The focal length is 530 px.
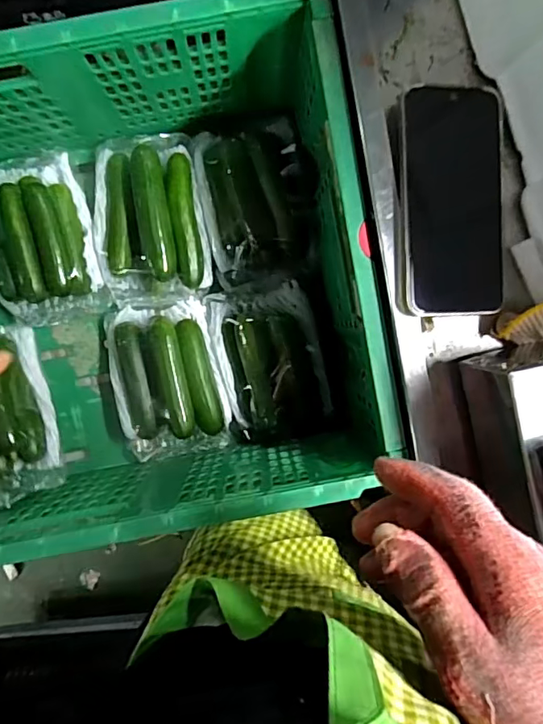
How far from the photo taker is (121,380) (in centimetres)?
58.5

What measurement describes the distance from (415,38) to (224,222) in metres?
0.260

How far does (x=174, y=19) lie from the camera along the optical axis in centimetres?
38.9

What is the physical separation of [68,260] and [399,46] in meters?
0.372

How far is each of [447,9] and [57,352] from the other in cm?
51.9

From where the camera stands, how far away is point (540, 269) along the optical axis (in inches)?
15.47

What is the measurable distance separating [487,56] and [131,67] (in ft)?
0.907

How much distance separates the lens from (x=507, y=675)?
19.8 cm

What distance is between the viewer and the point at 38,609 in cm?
125.0

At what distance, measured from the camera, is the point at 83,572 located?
123.5 centimetres

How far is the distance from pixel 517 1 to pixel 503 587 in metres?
0.341

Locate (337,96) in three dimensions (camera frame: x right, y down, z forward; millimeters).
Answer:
(50, -198, 394)

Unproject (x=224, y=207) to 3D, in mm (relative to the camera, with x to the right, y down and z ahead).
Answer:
(-52, -169, 578)

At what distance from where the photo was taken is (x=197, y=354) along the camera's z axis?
0.575 metres

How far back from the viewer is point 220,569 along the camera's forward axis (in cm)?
41.3

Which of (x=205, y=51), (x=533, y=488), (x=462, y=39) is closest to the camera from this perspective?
(x=533, y=488)

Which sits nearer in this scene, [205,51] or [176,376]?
[205,51]

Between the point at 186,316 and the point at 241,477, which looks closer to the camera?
the point at 241,477

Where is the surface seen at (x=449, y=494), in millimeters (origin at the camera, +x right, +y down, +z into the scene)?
(80, 60, 238)

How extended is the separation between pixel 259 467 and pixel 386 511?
0.244m

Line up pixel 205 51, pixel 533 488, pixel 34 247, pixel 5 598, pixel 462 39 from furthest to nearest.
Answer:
pixel 5 598
pixel 34 247
pixel 205 51
pixel 462 39
pixel 533 488

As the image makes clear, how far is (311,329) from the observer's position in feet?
1.917

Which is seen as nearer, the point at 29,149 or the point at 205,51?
the point at 205,51
